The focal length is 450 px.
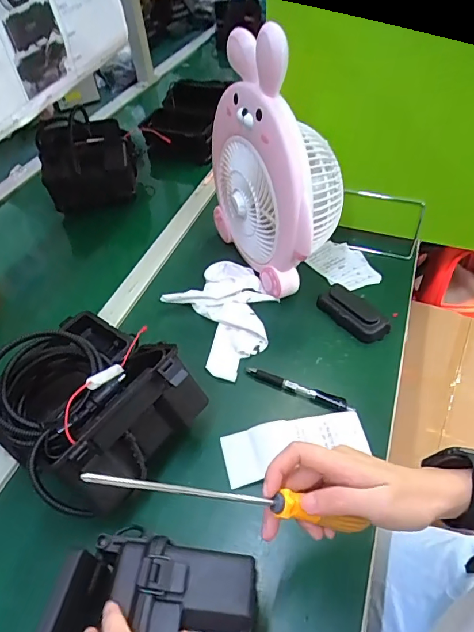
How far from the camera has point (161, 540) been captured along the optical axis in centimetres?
36.2

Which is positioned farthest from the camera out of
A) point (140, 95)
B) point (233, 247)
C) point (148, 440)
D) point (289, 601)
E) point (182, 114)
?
point (140, 95)

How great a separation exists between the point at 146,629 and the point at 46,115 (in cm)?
125.3

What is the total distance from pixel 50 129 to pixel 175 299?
425 mm

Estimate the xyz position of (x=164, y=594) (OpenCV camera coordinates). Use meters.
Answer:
(-0.054, 0.208, 0.333)

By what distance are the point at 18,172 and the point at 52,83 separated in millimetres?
577

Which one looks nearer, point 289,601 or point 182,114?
point 289,601

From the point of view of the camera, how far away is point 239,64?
56.3cm

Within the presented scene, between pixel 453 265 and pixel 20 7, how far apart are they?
1.184 meters

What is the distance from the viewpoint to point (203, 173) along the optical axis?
98.8cm

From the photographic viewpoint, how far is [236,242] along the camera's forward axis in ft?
2.382

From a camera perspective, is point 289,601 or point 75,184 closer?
point 289,601

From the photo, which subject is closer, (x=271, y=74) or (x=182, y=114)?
(x=271, y=74)

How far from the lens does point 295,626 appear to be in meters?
0.399

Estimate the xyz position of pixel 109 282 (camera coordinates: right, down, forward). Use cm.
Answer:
(-28.8, -7.6, 100.7)

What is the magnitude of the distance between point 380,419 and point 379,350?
10.4 cm

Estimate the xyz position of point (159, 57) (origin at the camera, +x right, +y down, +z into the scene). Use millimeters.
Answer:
(-328, -1093, 1895)

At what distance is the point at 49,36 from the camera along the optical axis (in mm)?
501

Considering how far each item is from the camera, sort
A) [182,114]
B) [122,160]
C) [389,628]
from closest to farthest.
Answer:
1. [389,628]
2. [122,160]
3. [182,114]

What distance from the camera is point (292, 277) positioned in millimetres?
641

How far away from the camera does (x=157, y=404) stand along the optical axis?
47.0 centimetres

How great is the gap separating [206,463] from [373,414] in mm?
208

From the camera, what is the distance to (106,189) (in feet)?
2.786
